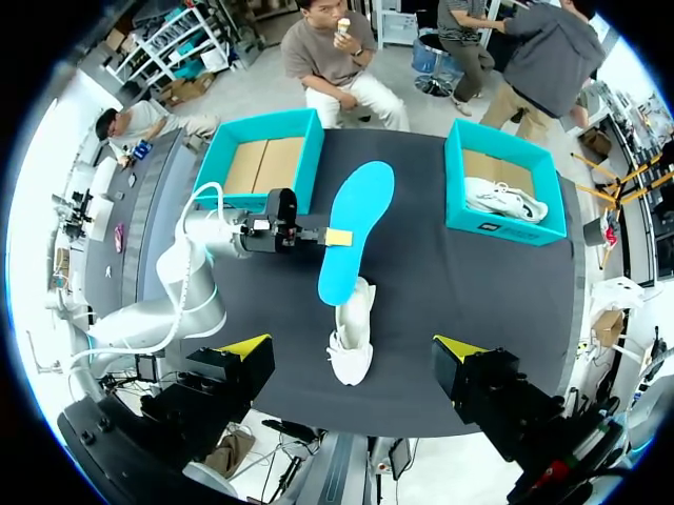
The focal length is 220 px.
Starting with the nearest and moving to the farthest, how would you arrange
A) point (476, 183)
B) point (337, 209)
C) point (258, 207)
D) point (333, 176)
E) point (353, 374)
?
point (337, 209) → point (353, 374) → point (476, 183) → point (258, 207) → point (333, 176)

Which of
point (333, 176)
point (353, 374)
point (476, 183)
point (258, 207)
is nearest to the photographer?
point (353, 374)

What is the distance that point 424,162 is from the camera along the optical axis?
621 mm

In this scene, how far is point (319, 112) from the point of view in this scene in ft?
3.308

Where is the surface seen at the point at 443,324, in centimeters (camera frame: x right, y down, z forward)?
(24.7, 18.0, 55.4)

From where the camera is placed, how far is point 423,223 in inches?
23.49

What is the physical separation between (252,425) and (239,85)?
141.64 inches

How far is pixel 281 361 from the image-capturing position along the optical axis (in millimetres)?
580

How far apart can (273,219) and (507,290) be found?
645 mm

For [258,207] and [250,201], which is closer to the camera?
[250,201]

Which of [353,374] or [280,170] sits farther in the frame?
[280,170]

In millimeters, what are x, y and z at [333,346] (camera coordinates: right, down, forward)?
(-52, 222, 529)

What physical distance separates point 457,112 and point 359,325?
2043 millimetres

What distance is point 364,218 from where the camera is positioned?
34.2 centimetres

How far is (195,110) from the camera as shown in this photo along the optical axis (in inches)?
73.84

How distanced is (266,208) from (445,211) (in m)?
0.488

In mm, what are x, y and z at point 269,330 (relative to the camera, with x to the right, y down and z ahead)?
(-250, 212, 597)

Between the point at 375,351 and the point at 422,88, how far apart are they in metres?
2.228

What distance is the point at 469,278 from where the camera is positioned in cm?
56.4

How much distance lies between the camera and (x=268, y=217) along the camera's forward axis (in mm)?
333

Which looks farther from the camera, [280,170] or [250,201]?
[280,170]

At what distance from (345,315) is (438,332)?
265 mm

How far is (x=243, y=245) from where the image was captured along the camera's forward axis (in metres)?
0.349
